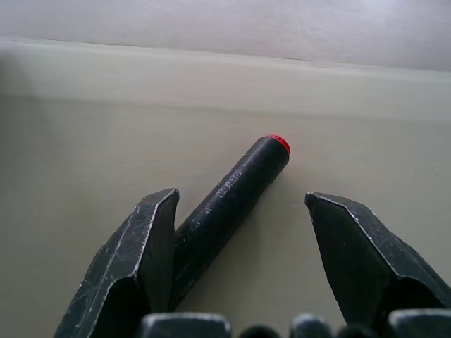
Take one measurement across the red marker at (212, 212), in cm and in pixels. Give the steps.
Real span ≈ 1.8 cm
Edges: (200, 202), (235, 230)
Span in the image = √((235 - 200)² + (230 - 202)²) = 45 px
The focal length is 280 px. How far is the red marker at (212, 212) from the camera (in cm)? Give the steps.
Distance = focal length · real span / span in the image = 280 · 1.8 / 45 = 11.2 cm
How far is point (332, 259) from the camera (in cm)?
8.3
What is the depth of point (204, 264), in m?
0.105
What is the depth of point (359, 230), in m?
0.070
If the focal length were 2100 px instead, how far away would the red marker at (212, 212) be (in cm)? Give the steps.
Distance = focal length · real span / span in the image = 2100 · 1.8 / 45 = 84.0 cm
